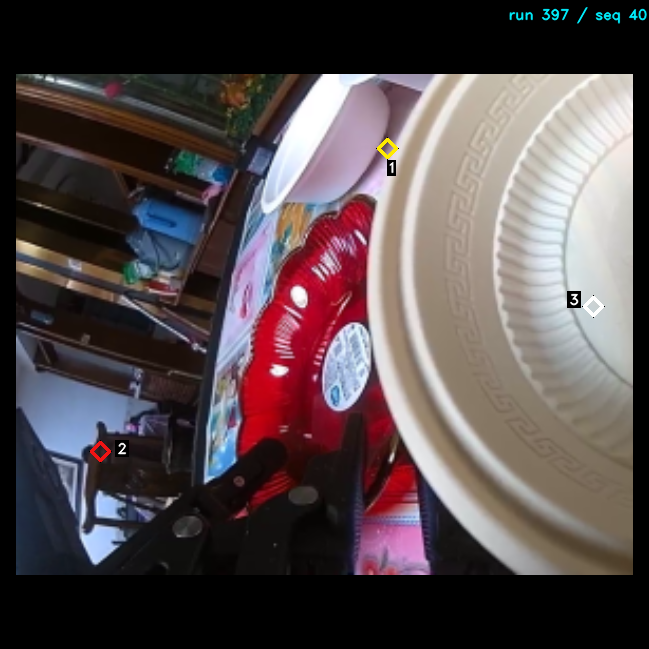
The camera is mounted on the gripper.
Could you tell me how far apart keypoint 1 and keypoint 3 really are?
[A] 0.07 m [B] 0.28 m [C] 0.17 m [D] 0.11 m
C
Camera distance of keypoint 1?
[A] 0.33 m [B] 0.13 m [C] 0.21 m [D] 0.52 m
C
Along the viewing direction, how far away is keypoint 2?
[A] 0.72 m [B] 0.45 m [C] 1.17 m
C
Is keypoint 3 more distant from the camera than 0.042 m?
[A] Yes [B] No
A
